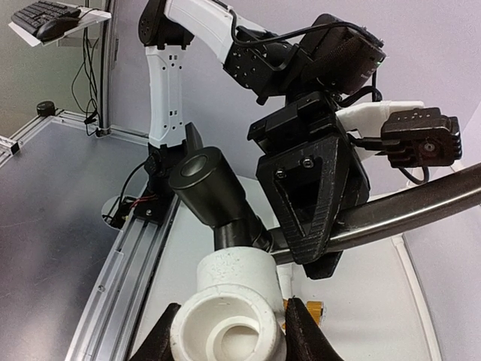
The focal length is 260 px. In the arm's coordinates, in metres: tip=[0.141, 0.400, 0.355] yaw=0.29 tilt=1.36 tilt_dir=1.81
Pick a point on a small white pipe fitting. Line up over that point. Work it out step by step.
Small white pipe fitting: pixel (228, 323)
Where the gripper would land: (240, 310)
Offset right in the image ≈ -0.008 m
Offset up in the image ≈ -0.010 m
Image right, in the arm's axes = (cos(yaw), sin(yaw)) = (cos(0.29), sin(0.29)) = (0.958, 0.286)
Image up, in the arm's axes = (-sin(yaw), cos(yaw)) = (-0.286, 0.958)
Move = offset right × image right + offset up × image up = -0.008 × (0.958, 0.286) + (-0.010) × (-0.286, 0.958) = (-0.005, -0.012) m
Goal = tip + move = (0.141, 0.400) + (-0.005, -0.012) = (0.136, 0.388) m
Distance to move = √((-0.005)² + (-0.012)²) = 0.013 m
Already lined up (within 0.02 m)? 0.013 < 0.02, so yes
